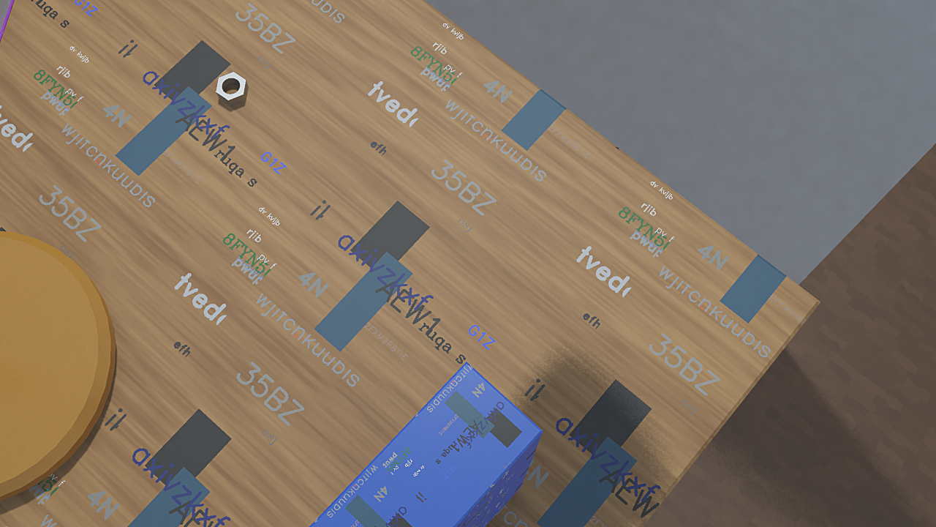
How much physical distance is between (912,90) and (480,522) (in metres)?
0.595

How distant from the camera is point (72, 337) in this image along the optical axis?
0.569 metres

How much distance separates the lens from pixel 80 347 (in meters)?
0.567

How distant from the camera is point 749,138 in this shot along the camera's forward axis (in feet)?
3.680

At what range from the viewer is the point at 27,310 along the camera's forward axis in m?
0.573

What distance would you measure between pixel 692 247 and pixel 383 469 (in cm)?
27.3

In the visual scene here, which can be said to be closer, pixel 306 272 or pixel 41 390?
pixel 41 390

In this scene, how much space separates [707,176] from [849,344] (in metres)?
0.410

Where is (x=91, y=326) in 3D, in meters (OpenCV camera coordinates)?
(-0.200, 0.033, 0.571)

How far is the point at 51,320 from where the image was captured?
572 millimetres

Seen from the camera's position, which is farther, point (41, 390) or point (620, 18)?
point (620, 18)

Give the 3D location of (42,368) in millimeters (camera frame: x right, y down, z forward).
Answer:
(-223, 55, 563)

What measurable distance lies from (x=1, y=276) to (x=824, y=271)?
121.2cm

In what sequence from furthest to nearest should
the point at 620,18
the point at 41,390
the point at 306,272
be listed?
the point at 620,18 > the point at 306,272 > the point at 41,390

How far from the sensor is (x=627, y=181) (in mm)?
618

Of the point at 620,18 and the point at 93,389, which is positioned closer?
the point at 93,389

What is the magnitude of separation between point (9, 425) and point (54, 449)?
0.027 metres

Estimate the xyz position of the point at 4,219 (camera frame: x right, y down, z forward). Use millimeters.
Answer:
(-263, -25, 609)

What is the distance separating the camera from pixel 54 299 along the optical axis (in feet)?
1.888

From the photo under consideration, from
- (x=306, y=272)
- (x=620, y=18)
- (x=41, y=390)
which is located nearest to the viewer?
(x=41, y=390)

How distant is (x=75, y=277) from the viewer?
58.0 centimetres

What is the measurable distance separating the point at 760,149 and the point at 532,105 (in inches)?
22.01

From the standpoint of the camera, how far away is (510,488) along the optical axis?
493mm
